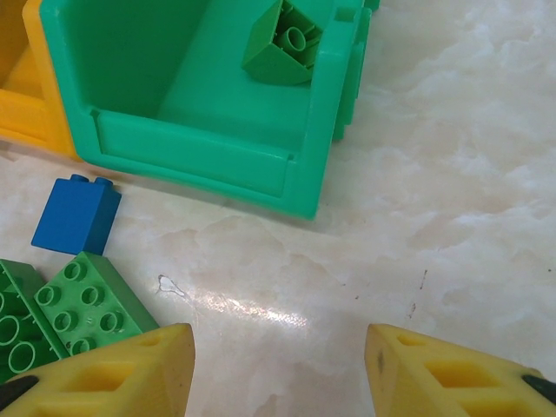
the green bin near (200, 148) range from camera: 14.6 cm
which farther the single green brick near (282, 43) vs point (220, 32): point (220, 32)
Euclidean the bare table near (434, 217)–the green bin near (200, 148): 11.4 cm
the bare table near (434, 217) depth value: 16.4 cm
